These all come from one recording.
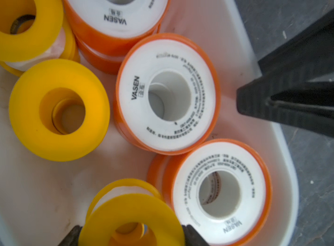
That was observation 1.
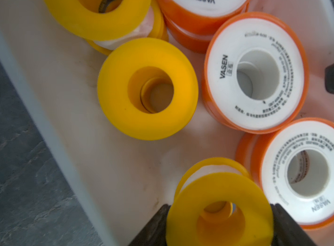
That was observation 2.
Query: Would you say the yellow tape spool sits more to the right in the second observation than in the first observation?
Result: Yes
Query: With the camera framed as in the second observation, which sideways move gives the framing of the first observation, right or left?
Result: Right
